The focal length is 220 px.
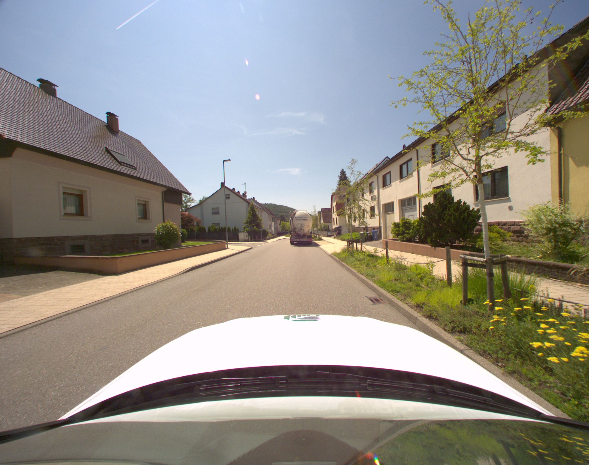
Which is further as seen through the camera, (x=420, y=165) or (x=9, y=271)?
(x=9, y=271)

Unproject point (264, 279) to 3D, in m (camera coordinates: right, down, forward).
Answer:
(-1.13, 1.58, 7.23)

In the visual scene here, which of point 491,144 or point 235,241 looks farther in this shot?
point 235,241

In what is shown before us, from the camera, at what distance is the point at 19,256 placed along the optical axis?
821 centimetres

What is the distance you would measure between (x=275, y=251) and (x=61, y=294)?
1304 cm

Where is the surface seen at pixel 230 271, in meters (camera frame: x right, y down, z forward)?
(-2.77, 1.61, 8.93)

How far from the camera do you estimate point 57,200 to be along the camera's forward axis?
961 cm

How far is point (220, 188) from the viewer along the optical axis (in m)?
42.5

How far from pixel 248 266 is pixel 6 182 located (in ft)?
30.8

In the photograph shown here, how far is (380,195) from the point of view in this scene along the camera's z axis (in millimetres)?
23560

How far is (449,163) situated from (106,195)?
15430mm

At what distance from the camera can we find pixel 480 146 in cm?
288

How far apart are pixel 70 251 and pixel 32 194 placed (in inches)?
108

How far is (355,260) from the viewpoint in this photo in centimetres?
992

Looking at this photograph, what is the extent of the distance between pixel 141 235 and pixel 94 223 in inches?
127

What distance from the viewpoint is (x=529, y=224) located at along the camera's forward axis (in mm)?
6054

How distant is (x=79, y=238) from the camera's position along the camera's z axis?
10.6 m

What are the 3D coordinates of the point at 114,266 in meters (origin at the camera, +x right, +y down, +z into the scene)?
(-6.76, 1.28, 8.10)

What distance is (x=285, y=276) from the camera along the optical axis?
25.0 ft

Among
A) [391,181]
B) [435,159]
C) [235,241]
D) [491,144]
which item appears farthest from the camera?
[235,241]

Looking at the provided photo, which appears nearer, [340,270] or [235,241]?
[340,270]

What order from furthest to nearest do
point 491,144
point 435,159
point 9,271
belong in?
point 9,271 → point 435,159 → point 491,144

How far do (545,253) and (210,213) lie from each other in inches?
1732
